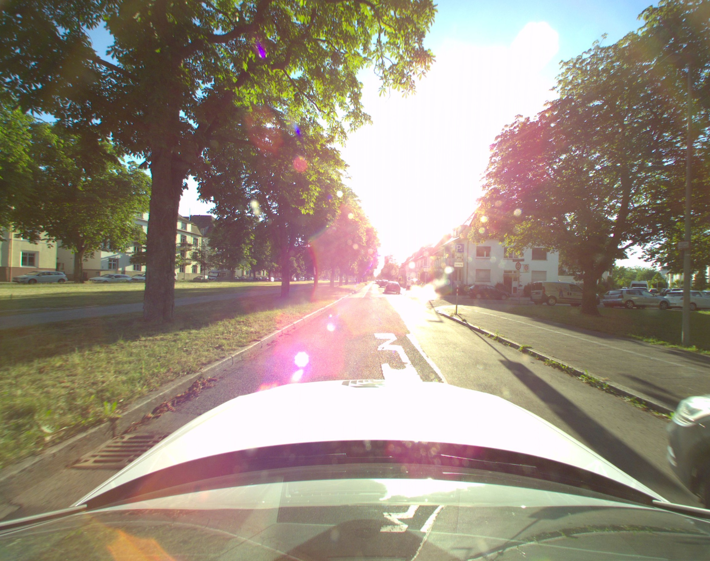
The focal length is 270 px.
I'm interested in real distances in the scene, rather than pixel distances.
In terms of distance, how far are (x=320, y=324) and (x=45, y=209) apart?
35.1m

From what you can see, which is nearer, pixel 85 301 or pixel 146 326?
pixel 146 326

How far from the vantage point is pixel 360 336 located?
746cm

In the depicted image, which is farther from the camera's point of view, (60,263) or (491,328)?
(60,263)

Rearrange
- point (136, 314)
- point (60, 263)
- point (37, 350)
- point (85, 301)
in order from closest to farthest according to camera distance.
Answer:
point (37, 350) < point (136, 314) < point (85, 301) < point (60, 263)

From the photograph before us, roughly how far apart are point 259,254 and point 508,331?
7078 cm

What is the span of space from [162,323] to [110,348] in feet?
6.87

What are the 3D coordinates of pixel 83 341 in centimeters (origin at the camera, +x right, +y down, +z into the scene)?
(-543, 121, 521)

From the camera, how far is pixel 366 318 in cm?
1091

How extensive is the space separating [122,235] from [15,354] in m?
31.2

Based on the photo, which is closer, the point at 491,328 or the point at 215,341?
the point at 215,341

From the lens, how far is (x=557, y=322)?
33.1 ft

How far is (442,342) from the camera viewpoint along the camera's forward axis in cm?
693

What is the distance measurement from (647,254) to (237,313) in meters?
25.1

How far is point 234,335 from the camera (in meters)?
6.49

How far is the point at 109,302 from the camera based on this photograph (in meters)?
12.5

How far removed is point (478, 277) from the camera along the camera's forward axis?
32.2 meters

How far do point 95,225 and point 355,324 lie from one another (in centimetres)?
2782

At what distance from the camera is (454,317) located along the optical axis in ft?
38.0

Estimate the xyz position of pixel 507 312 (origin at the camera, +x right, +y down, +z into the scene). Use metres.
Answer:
(7.41, 1.68, 13.32)

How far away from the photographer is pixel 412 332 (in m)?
8.12

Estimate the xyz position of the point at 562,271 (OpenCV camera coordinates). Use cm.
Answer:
(2731, -95, 3577)

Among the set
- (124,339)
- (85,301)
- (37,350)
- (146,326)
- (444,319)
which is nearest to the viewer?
(37,350)
